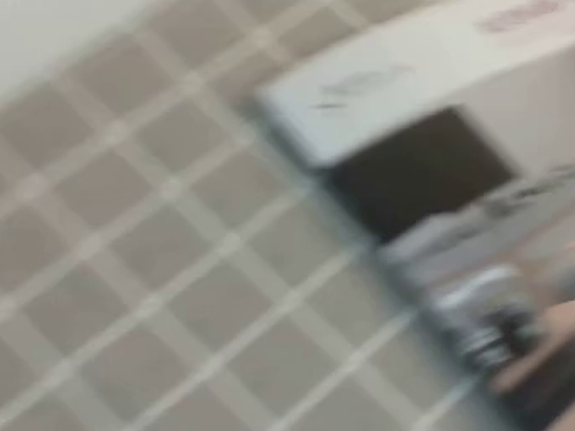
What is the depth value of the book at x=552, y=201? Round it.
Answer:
51 cm
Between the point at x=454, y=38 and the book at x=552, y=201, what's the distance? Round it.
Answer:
12 cm
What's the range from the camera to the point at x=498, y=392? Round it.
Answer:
45 cm
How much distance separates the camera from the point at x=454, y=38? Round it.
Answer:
57 cm
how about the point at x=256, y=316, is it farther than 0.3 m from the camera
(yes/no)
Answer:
yes
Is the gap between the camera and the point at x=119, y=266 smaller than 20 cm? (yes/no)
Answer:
no
